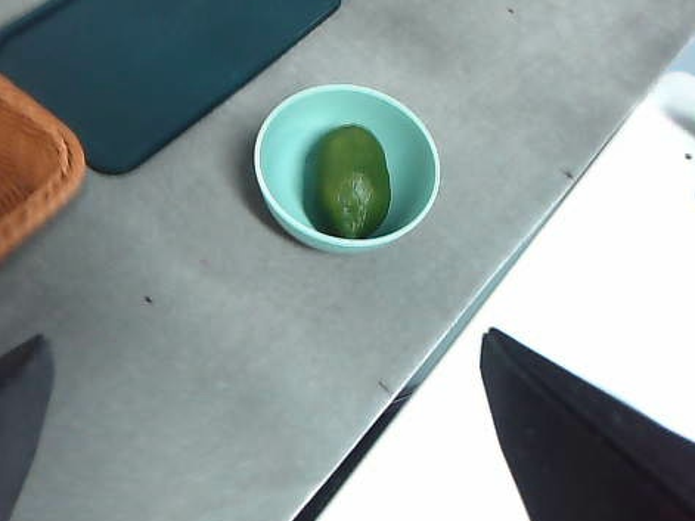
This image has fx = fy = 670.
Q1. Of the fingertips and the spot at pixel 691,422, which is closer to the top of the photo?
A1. The fingertips are closer to the top edge than the spot at pixel 691,422.

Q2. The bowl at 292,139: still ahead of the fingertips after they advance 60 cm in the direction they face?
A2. nope

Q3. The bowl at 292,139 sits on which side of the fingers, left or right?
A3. Hmm, right.

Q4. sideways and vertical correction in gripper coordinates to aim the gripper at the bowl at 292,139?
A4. Go 1.6 cm right and 6.1 cm down.

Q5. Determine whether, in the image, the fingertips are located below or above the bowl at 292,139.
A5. In the image, the fingertips are below the bowl at 292,139.

